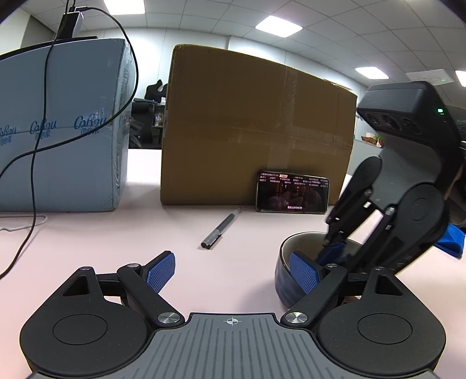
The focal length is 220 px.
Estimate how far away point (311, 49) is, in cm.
317.4
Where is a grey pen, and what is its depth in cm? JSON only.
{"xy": [221, 227], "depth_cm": 31.0}
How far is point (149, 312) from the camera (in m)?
0.060
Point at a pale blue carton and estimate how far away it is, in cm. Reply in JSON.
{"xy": [61, 125], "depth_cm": 23.1}
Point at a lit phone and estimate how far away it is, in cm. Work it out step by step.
Pixel: (293, 192)
Endpoints: (291, 212), (293, 173)
Apparent size = sqrt((293 - 291)^2 + (212 - 173)^2) = 39 px
Real size ≈ 7.5 cm
Distance from the camera = focal length * real size / apparent size = 220 * 7.5 / 39 = 42.3 cm
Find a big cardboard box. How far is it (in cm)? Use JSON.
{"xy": [256, 128], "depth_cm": 36.4}
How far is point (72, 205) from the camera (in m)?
0.281
